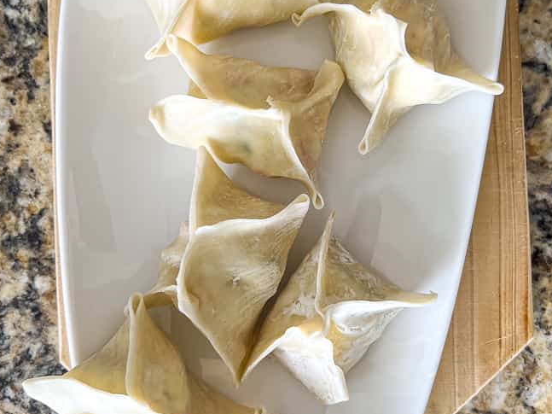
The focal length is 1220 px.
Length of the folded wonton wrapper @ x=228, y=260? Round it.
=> The real-world length of the folded wonton wrapper @ x=228, y=260 comes to approximately 8 centimeters.
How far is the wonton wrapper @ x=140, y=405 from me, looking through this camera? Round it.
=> Relative to the camera, the wonton wrapper @ x=140, y=405 sits at a depth of 38 centimeters.
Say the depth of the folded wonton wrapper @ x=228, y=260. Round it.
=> The camera depth at the folded wonton wrapper @ x=228, y=260 is 40 centimeters.
